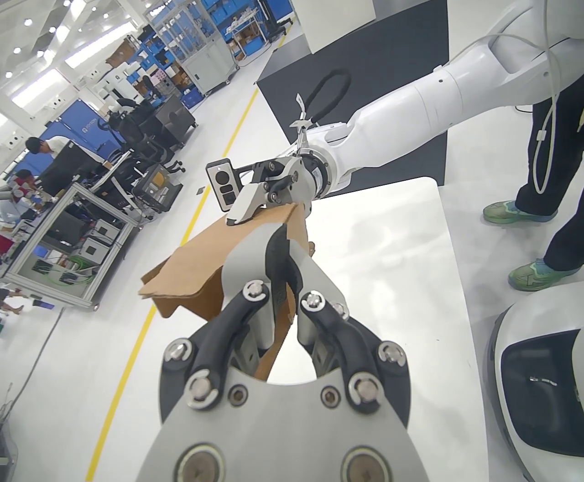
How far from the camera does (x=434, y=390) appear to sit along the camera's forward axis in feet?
1.122

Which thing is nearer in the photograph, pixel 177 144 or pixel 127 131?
pixel 127 131

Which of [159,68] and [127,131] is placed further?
[159,68]

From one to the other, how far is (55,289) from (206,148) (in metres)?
2.642

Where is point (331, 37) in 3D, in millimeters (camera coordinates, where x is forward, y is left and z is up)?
(754, -172, 752)

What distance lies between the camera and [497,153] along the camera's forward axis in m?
1.179

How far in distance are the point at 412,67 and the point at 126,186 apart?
3259 mm

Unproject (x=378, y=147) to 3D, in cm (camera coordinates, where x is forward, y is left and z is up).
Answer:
(32.1, -14.0, 14.4)

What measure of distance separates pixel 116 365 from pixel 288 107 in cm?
235.4

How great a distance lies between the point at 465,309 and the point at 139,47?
8994 millimetres

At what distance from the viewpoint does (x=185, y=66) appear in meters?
4.903

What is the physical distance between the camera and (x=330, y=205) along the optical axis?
2.157ft

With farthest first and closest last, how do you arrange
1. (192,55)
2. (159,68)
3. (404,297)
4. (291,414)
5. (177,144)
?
1. (159,68)
2. (192,55)
3. (177,144)
4. (404,297)
5. (291,414)

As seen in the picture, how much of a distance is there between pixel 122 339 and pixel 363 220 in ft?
7.671

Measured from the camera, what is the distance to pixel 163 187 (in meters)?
2.845

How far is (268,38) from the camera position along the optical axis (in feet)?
17.735

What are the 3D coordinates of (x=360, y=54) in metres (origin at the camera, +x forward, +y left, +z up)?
(0.775, -0.282, 0.707)

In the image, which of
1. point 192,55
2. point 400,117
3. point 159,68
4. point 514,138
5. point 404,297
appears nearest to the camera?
point 400,117

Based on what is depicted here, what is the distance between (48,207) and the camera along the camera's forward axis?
235.3 cm

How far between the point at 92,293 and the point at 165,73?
731.9 centimetres

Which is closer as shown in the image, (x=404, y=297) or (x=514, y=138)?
(x=404, y=297)

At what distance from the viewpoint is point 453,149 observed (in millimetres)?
1332

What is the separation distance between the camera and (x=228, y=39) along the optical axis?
554.4cm
